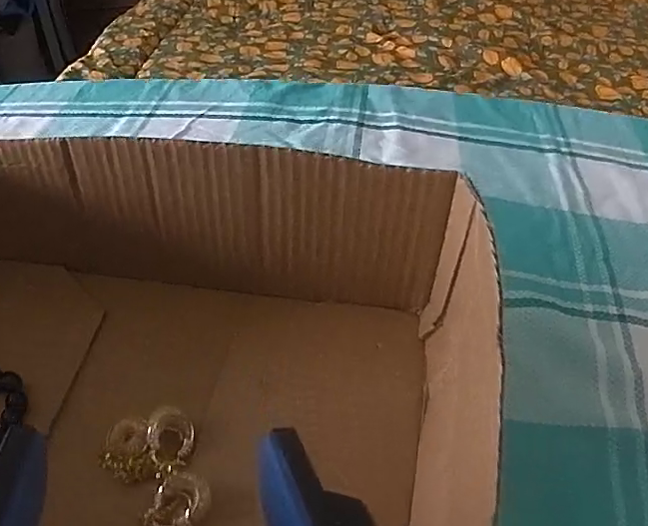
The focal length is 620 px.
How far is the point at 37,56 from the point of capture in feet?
6.440

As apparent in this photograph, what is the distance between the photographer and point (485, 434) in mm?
191

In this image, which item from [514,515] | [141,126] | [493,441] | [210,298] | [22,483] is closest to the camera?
[22,483]

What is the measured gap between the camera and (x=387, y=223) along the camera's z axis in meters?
0.293

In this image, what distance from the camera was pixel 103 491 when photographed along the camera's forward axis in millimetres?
244

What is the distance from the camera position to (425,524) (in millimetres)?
225

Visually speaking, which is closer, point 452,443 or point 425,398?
point 452,443

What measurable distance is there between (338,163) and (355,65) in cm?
100.7

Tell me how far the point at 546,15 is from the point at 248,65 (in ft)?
2.790

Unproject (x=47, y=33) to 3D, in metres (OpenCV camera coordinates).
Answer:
(-0.973, -0.866, 1.986)

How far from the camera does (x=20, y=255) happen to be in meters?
0.340

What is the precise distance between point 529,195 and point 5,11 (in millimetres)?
1922

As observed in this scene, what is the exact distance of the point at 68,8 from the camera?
2042mm

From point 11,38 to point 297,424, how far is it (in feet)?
6.651

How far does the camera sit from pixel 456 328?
0.270m

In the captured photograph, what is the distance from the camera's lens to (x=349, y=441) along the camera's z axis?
0.270 metres

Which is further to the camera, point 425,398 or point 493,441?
point 425,398

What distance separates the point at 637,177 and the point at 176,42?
112.3 centimetres

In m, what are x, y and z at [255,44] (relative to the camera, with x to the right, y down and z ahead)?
(-0.134, -0.483, 1.301)

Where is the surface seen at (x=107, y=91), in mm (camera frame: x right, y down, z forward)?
(-196, -163, 533)

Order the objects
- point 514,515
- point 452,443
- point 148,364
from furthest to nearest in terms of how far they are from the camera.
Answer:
point 148,364
point 514,515
point 452,443

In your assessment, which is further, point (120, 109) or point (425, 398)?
point (120, 109)

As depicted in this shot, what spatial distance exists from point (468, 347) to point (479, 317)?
0.015 metres
